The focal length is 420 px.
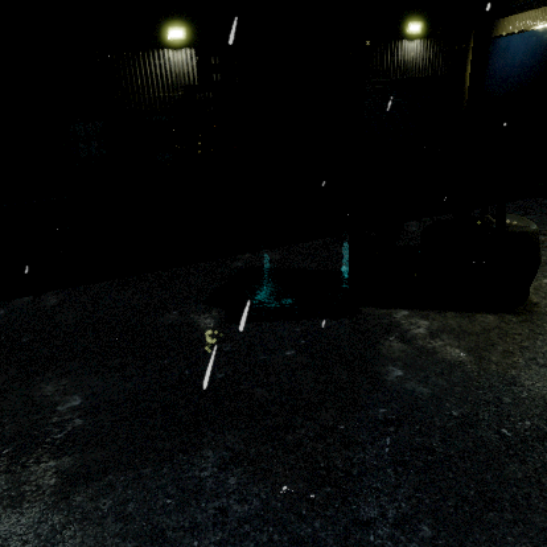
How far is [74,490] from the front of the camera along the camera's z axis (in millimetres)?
3421

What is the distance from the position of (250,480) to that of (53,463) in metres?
1.86

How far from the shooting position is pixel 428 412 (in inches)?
174

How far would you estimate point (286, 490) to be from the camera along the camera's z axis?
11.4ft

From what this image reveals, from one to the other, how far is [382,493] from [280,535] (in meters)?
0.90

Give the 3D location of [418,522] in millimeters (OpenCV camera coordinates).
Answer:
(1016, 1821, 3249)

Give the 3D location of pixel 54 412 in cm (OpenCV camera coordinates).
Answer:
(-245, 156, 439)

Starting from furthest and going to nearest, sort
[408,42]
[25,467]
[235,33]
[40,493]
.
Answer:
1. [408,42]
2. [235,33]
3. [25,467]
4. [40,493]

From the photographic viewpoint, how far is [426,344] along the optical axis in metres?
5.68

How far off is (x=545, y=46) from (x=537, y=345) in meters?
16.4

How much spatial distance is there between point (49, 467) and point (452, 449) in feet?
11.9

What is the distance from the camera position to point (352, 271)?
6.65m

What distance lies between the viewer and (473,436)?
4.10 m

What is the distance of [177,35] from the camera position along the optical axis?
13187mm

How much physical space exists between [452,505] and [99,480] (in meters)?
2.86

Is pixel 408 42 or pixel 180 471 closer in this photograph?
pixel 180 471

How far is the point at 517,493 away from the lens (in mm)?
3519

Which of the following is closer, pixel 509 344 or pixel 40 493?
pixel 40 493

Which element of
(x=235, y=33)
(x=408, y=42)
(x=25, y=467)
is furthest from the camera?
(x=408, y=42)

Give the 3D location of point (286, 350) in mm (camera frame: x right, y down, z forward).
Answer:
(109, 1016, 5585)

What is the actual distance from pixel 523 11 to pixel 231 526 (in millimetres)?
21091

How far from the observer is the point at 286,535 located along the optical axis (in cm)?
310
